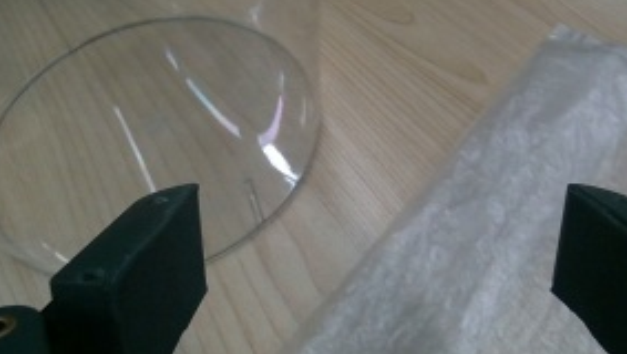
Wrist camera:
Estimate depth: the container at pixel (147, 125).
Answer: 21.2 cm.
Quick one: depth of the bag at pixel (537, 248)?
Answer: 16.6 cm.
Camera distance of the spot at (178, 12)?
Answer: 25.3 cm.
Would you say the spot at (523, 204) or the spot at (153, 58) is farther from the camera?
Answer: The spot at (153, 58).
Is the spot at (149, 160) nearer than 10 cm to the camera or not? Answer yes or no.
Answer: No.
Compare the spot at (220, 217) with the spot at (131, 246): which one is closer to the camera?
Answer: The spot at (131, 246).
